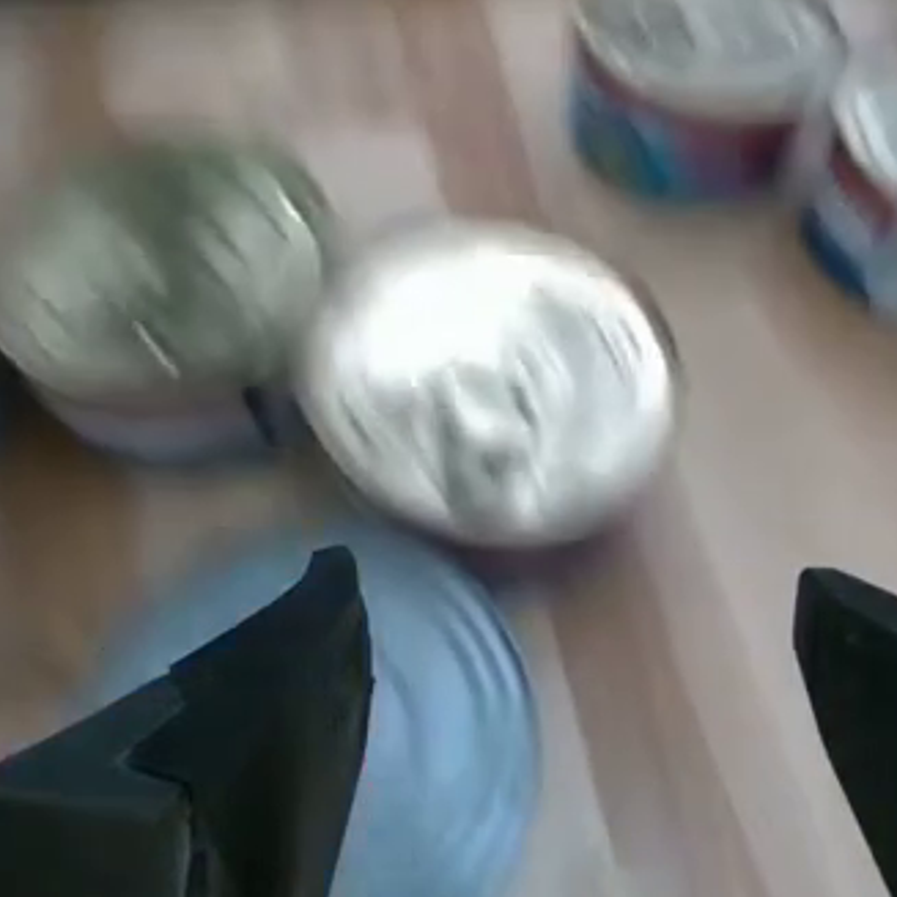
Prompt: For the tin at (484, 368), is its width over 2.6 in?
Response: yes

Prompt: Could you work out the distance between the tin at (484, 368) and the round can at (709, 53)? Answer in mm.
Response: 142 mm

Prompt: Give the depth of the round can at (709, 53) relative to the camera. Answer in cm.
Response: 27.4 cm

